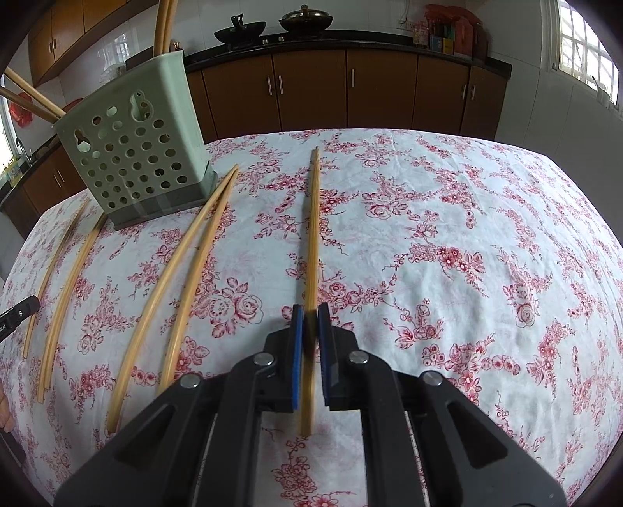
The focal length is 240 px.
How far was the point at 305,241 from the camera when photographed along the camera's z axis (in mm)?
168

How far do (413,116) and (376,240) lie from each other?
143.4cm

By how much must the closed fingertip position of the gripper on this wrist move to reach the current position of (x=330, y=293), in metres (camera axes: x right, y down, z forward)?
(0.011, -0.013, 0.011)

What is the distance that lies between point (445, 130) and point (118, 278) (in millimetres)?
1727

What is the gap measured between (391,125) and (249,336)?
4.862 ft

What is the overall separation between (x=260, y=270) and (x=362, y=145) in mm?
205

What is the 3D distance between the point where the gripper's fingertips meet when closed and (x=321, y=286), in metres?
0.023

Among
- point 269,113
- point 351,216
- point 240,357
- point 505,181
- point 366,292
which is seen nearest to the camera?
point 240,357

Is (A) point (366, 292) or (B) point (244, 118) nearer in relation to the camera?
(A) point (366, 292)

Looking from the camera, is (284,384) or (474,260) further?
(474,260)

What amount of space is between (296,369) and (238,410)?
0.091ft

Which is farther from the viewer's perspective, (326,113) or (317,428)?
(326,113)

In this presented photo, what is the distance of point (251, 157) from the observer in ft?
0.847

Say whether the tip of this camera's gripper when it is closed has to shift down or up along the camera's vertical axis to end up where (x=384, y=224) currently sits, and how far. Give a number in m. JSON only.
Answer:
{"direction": "up", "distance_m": 0.060}

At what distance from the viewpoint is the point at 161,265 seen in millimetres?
162

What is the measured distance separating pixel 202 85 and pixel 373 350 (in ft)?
4.610

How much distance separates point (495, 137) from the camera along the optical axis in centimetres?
123.0

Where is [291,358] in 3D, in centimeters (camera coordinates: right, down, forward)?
(-0.7, 3.8, 8.2)

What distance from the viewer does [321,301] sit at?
13.8 centimetres

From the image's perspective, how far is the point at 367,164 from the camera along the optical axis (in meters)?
0.234

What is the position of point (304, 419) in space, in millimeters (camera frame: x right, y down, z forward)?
(-3, 79, 95)

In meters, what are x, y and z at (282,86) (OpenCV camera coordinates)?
(-0.150, -0.882, 1.031)

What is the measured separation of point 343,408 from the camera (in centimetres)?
6.9

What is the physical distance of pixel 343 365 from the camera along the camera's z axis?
0.264 feet

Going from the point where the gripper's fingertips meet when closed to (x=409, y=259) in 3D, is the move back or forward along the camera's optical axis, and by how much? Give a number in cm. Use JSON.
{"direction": "forward", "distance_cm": 2.3}

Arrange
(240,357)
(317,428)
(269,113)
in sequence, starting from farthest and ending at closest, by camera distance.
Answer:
1. (269,113)
2. (240,357)
3. (317,428)

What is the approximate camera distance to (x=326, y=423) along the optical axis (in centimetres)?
9.4
